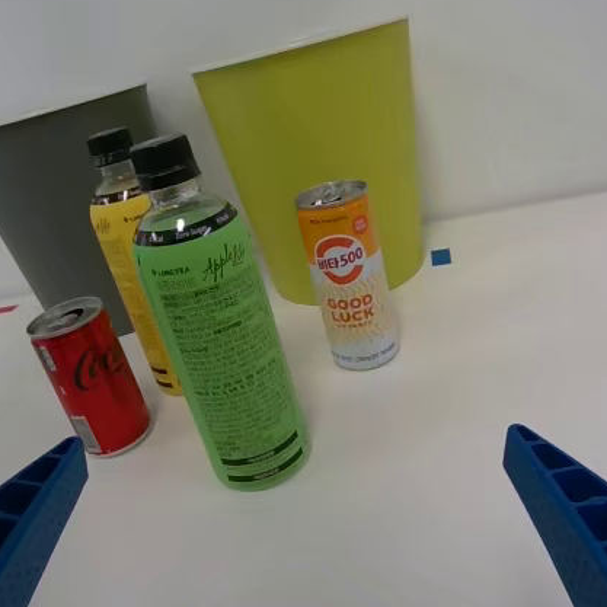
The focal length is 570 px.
Question: Would the short red can at pixel (92, 376) make it through a 6.9 centimetres-wide passage?
Answer: Yes

Question: Before I do anything, I need to know how wide the green-label bottle at pixel (219, 332) is. [cm]
Answer: 6.1 centimetres

Question: Now determine: the light green bin at pixel (319, 152) or the green-label bottle at pixel (219, 332), which is farther from the camera?
Answer: The light green bin lies farther out.

Question: Is the short red can at pixel (92, 376) or is the gray bin at pixel (50, 178) the farther one from the camera?
Answer: It's the gray bin.

